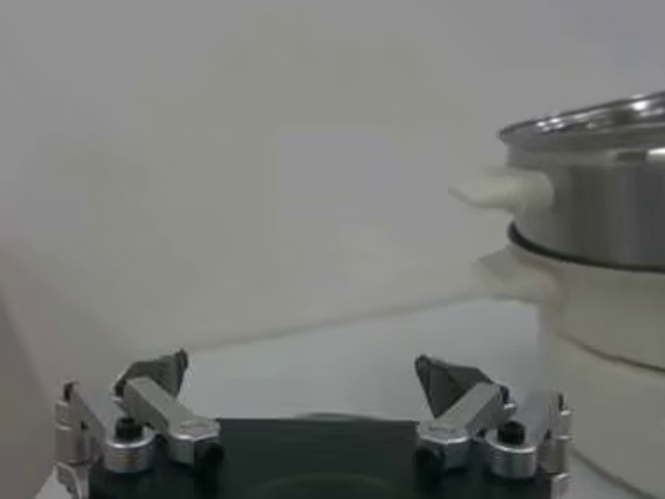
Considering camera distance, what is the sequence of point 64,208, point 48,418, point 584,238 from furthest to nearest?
point 48,418, point 64,208, point 584,238

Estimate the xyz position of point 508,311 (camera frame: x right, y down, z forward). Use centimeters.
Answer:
(19.1, 6.7, 65.6)

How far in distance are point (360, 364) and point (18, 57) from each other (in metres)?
0.52

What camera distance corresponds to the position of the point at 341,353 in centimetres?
63.5

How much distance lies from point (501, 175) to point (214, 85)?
39.4 centimetres

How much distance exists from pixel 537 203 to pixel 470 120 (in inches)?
14.24

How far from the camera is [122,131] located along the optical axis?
0.65 meters

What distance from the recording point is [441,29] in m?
0.65

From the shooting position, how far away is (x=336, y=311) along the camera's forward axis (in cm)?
72.1

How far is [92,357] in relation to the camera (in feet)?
2.35

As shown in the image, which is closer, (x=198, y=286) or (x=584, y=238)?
(x=584, y=238)

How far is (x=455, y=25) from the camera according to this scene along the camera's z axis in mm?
652

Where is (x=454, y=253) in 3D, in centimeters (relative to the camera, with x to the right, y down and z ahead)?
(14.4, 0.4, 71.4)

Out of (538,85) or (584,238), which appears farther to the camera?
(538,85)

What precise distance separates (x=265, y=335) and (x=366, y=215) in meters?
0.19

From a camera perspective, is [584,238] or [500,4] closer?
[584,238]

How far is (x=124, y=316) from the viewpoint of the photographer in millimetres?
707

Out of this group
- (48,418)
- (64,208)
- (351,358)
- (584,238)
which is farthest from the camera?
(48,418)

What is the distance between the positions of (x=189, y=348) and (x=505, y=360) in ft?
1.24

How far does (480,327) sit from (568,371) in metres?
0.26

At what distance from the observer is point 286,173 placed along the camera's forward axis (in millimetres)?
678

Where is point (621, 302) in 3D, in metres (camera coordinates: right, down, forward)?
(0.149, 0.027, 0.316)

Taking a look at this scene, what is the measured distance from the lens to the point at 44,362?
2.352ft
